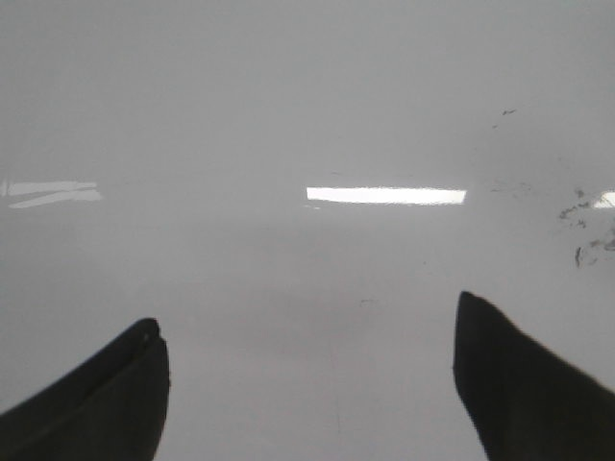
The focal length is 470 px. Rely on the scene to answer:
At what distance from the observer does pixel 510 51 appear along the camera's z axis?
357mm

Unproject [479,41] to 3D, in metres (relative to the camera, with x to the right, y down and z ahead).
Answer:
(0.131, -0.134, 0.359)

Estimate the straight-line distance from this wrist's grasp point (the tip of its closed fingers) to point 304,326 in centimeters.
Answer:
26.1

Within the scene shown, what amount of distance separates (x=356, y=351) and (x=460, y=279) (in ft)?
0.321

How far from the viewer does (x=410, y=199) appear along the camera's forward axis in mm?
365

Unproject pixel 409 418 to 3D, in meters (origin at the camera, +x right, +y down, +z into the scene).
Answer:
(0.081, 0.153, 0.367)

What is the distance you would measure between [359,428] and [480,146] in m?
0.236

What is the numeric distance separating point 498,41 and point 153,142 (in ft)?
0.908

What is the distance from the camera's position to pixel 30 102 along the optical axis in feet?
1.277

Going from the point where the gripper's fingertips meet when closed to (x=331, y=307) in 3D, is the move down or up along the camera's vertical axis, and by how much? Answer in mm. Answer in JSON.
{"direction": "down", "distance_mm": 37}

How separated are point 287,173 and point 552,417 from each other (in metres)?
0.309

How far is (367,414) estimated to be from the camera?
1.211ft

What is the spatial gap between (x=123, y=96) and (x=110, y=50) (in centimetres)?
3.8

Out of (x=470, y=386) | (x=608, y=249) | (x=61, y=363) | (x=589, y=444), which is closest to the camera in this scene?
(x=589, y=444)

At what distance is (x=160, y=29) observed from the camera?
37.8 centimetres

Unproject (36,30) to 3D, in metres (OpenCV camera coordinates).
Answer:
(-0.218, -0.154, 0.387)

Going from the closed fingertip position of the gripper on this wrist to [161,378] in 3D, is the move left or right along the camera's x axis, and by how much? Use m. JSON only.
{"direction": "left", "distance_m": 0.036}

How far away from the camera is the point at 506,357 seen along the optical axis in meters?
0.090

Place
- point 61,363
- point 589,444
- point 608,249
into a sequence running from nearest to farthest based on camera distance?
point 589,444, point 608,249, point 61,363

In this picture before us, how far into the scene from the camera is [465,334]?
0.359ft

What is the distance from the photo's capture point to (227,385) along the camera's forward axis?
0.378 meters

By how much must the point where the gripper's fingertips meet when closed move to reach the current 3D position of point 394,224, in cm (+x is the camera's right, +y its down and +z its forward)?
(6.7, -2.8, 25.0)

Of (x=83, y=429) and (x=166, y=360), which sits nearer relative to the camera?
(x=83, y=429)

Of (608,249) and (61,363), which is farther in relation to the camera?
(61,363)

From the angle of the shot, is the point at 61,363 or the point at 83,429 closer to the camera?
the point at 83,429

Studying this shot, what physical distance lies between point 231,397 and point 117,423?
0.308m

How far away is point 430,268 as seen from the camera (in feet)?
1.196
